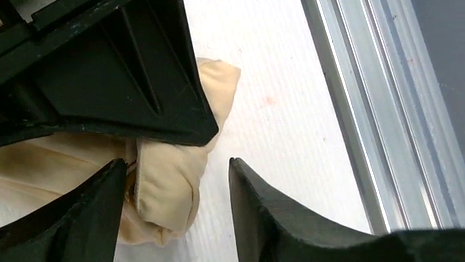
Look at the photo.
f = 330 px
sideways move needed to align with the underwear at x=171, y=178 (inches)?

left: 0.1

